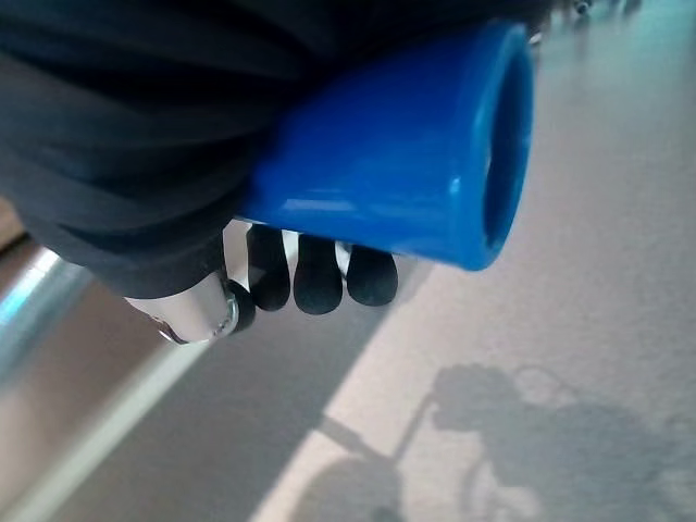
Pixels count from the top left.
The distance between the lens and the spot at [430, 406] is 402 mm.
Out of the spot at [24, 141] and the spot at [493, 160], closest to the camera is the spot at [24, 141].
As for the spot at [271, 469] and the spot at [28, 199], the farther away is the spot at [271, 469].
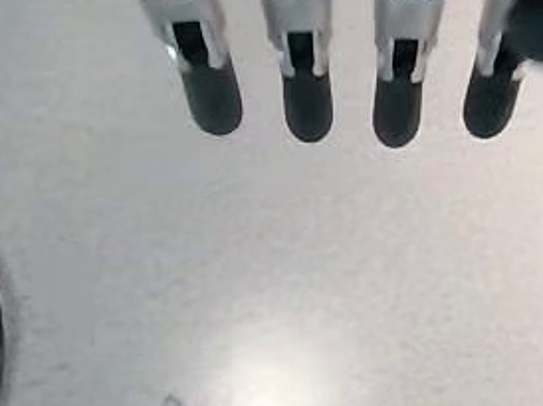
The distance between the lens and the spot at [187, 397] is 461 mm.
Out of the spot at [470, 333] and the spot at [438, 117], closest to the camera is the spot at [470, 333].
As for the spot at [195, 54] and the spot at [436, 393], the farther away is the spot at [436, 393].
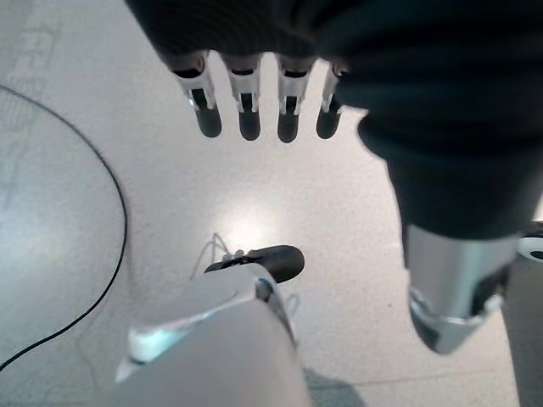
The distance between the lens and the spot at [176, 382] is 75 mm.
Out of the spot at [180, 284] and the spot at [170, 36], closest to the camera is the spot at [170, 36].
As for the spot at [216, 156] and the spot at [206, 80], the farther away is the spot at [216, 156].
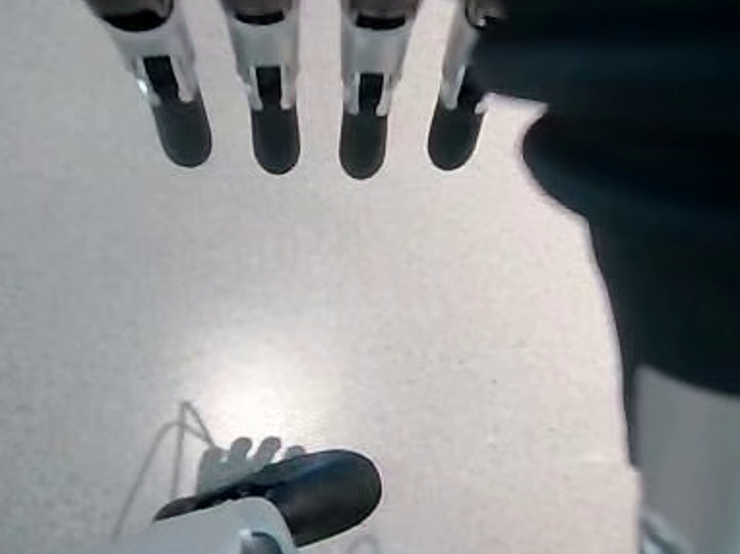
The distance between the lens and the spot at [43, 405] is 455 mm.
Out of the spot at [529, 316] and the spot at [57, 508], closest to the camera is the spot at [57, 508].
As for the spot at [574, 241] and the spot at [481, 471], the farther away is the spot at [574, 241].
